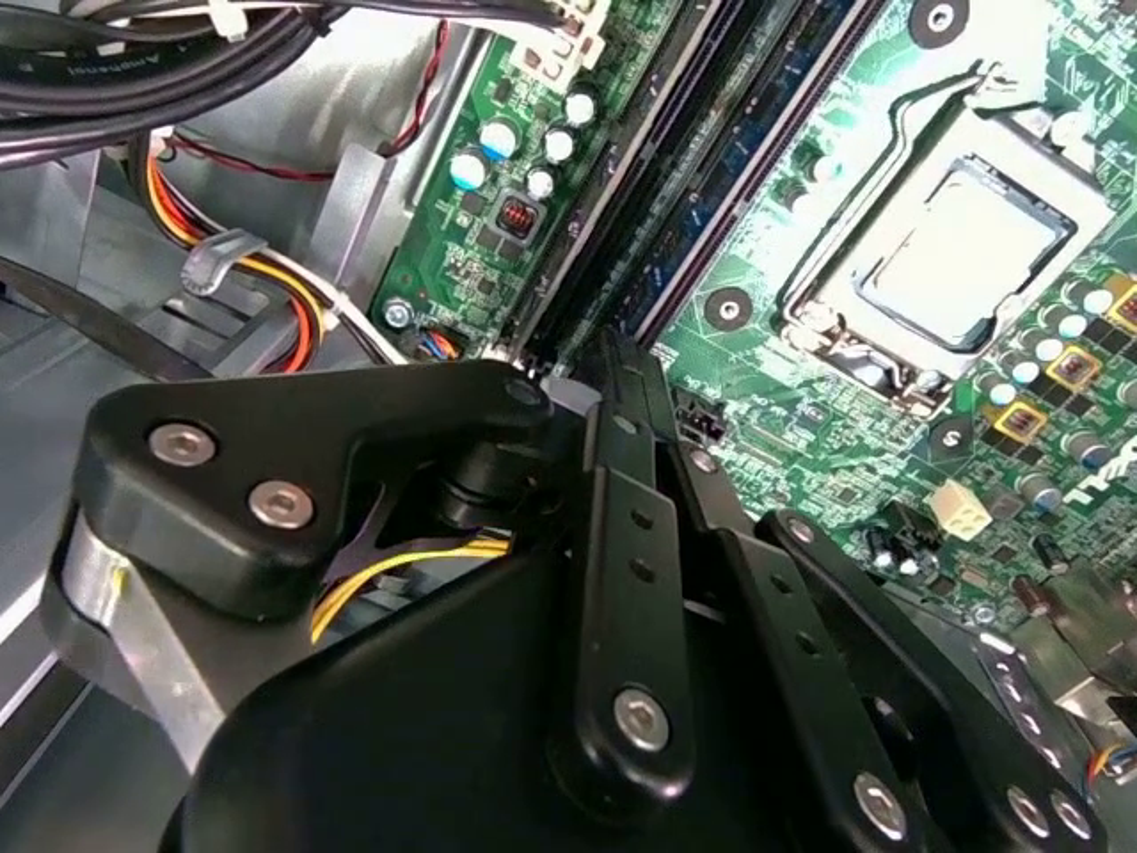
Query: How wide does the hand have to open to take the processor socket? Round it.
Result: It's about 0.05 m across.
